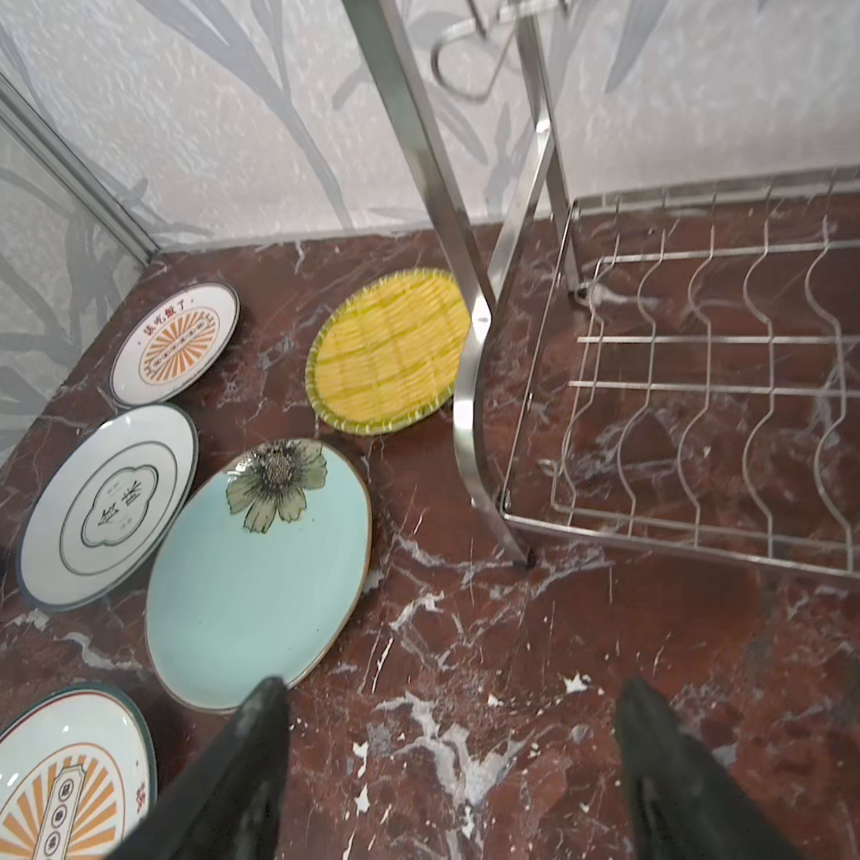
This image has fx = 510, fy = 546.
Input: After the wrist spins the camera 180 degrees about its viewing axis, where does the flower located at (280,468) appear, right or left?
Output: right
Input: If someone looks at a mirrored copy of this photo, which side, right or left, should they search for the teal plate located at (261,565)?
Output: right
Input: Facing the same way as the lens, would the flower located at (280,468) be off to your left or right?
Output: left
